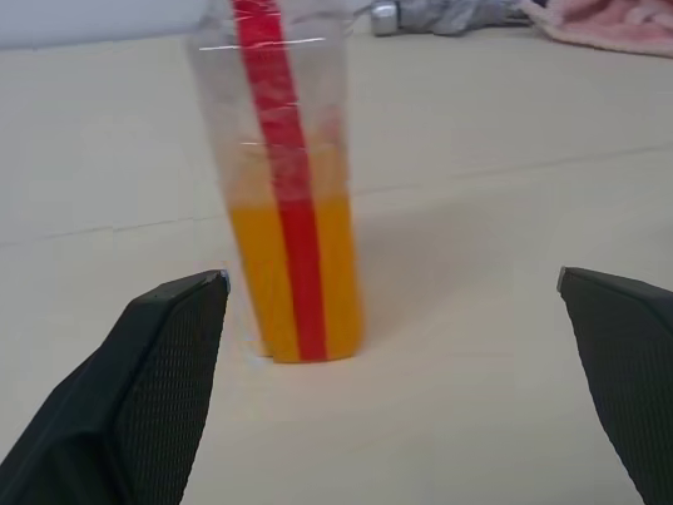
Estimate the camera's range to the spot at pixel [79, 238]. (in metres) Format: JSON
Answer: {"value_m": 0.294}
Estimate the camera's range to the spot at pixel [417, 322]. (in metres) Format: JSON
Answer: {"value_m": 0.222}
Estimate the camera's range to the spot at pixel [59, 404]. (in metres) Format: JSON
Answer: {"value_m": 0.062}
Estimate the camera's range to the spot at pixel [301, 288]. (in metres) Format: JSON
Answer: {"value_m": 0.187}
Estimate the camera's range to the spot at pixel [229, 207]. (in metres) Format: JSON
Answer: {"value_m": 0.170}
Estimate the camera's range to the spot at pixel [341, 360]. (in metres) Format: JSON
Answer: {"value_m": 0.210}
